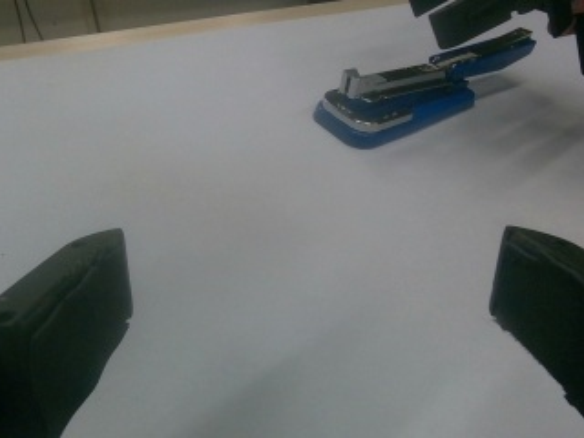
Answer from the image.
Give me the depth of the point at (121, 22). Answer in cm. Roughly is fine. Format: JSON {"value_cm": 134}
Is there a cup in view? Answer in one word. No
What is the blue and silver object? It is a stapler.
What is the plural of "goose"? The plural of "goose" is "geese".
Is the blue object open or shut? The blue object is open.
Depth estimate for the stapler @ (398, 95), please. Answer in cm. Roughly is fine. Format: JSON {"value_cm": 28}
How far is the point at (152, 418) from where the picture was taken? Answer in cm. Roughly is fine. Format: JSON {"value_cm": 13}
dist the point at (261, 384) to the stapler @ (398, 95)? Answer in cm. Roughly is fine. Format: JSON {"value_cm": 22}
